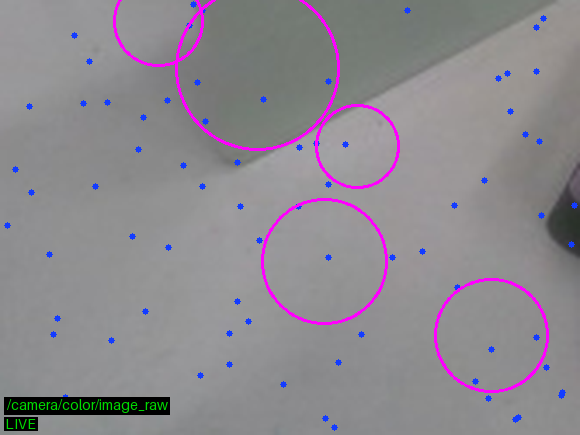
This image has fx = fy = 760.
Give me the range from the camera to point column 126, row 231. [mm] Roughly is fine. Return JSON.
{"answer_mm": 188}
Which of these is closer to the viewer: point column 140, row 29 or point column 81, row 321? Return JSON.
{"answer": "point column 81, row 321"}
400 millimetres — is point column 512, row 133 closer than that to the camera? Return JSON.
{"answer": true}
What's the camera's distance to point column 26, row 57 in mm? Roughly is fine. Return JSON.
{"answer_mm": 223}
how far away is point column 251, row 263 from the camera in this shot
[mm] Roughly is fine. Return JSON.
{"answer_mm": 189}
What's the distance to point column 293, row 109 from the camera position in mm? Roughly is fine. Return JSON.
{"answer_mm": 215}
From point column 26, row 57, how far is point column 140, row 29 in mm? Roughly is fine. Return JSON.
{"answer_mm": 39}
